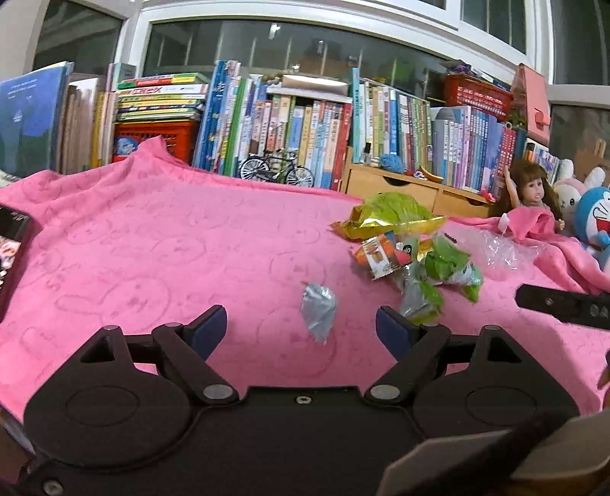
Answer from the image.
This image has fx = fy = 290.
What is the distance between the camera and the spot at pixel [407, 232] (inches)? Maybe 14.3 in.
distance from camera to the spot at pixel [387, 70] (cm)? Looks like 82.3 cm.
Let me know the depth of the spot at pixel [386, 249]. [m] Maybe 0.299 m.
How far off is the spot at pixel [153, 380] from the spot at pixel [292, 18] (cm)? It comes to 95.4 cm.
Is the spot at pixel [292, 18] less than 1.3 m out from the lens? yes
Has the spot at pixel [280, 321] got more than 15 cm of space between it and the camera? yes
